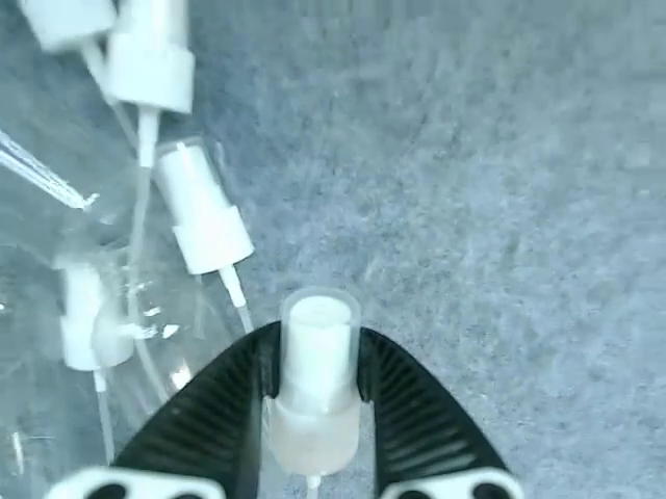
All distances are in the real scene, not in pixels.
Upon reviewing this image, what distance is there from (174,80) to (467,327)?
0.13m

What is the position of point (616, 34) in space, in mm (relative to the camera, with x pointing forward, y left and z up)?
(134, -78, 62)

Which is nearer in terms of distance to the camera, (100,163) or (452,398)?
(452,398)

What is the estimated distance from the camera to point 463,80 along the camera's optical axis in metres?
0.14

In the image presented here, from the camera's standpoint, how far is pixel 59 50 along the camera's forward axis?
140 mm

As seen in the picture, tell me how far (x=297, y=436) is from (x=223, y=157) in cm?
8.9

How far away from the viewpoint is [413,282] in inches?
6.65

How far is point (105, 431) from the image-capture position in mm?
200

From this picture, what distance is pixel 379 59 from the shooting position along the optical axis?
0.14 m

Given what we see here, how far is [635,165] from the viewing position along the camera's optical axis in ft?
0.49

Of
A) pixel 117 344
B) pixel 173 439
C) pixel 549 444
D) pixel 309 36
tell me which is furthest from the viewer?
pixel 549 444

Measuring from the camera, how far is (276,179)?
6.11 inches

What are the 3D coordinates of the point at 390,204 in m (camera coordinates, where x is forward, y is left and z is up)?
(0.157, -0.016, 0.015)

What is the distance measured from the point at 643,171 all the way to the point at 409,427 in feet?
0.39

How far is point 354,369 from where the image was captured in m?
0.12

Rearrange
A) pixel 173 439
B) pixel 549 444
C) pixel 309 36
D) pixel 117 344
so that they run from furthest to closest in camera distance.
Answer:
1. pixel 549 444
2. pixel 117 344
3. pixel 309 36
4. pixel 173 439

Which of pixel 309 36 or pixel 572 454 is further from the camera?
pixel 572 454

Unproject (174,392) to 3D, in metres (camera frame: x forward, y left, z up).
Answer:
(0.191, 0.069, -0.058)

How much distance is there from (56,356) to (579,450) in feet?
0.71

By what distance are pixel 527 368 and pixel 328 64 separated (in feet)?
0.44

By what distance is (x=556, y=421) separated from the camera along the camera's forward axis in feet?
0.63

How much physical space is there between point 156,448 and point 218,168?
0.314 ft
